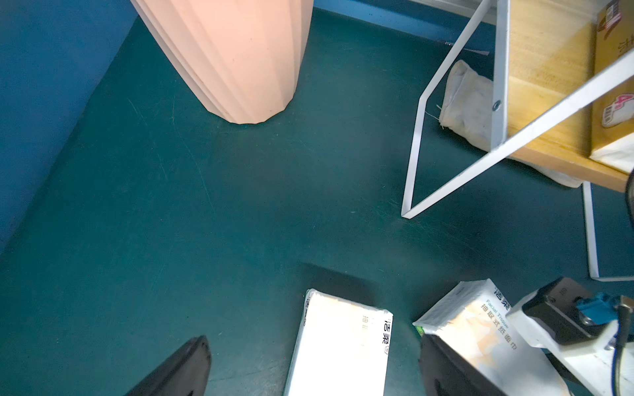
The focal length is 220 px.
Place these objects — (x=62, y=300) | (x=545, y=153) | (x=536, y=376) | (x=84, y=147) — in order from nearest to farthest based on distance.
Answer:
(x=545, y=153) → (x=536, y=376) → (x=62, y=300) → (x=84, y=147)

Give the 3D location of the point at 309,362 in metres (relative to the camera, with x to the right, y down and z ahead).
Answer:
(-0.004, 0.134, 0.205)

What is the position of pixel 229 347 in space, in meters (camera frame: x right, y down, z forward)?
(-0.093, 0.144, 0.243)

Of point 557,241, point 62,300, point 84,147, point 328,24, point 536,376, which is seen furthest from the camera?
point 328,24

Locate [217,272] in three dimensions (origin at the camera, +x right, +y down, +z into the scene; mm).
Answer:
(-113, 71, 261)

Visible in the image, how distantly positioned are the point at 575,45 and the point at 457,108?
16.3 centimetres

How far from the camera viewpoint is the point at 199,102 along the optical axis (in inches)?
12.38

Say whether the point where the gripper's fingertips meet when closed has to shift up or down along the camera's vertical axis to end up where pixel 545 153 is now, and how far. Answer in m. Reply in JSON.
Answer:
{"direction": "up", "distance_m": 0.085}

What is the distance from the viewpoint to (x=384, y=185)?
31.0 cm

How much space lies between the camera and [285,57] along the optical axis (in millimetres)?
228

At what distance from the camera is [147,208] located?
0.890ft

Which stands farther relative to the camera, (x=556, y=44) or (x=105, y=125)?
(x=105, y=125)

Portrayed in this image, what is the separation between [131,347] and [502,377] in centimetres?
37.5

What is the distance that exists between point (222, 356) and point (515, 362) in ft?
0.98

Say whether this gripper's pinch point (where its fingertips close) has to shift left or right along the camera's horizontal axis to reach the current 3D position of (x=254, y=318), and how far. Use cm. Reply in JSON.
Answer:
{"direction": "left", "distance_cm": 6.8}

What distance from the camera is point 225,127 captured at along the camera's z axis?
1.013 feet

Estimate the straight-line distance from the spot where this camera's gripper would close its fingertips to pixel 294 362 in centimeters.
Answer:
15.1

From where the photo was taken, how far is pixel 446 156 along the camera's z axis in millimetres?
331

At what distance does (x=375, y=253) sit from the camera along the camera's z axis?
285 millimetres

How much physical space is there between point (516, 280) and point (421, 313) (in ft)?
0.47

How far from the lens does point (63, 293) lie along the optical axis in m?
0.24

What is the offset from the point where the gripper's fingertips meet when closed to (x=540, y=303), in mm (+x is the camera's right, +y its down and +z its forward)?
(151, 9, 52)

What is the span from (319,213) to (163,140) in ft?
0.74

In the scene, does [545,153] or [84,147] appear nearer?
[545,153]

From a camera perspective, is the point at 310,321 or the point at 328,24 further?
the point at 328,24

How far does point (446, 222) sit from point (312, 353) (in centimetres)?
23.5

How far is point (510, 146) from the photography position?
0.15 meters
